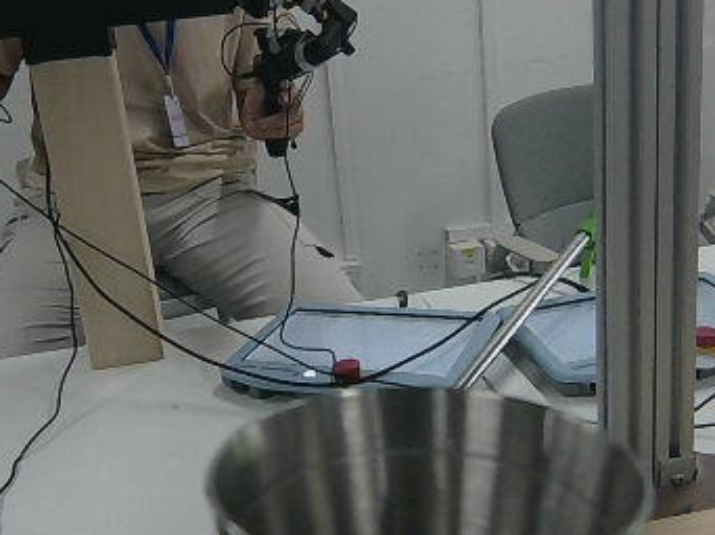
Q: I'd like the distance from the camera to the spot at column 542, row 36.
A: about 263.1 centimeters
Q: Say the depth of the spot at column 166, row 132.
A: about 161.4 centimeters
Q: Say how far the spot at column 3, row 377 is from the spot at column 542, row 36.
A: about 184.4 centimeters
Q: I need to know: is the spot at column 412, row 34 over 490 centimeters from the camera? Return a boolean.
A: false
